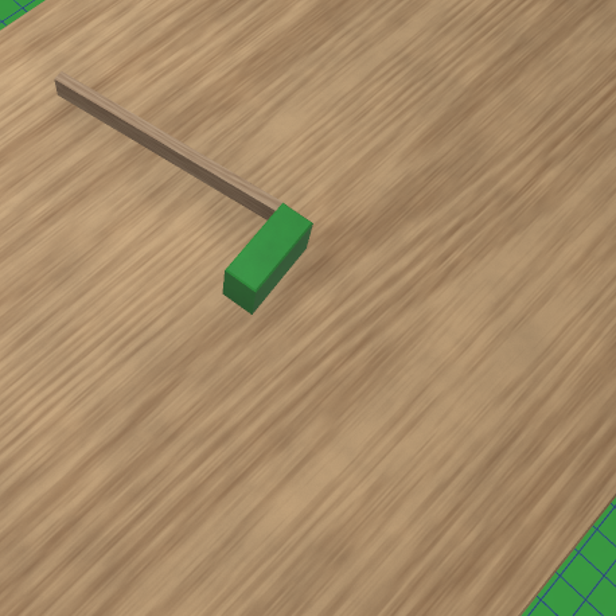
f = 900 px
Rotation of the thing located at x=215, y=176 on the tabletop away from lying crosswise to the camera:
31 degrees
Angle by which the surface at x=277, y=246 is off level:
0 degrees
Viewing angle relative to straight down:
24 degrees
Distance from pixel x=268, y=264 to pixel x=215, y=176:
0.10 m
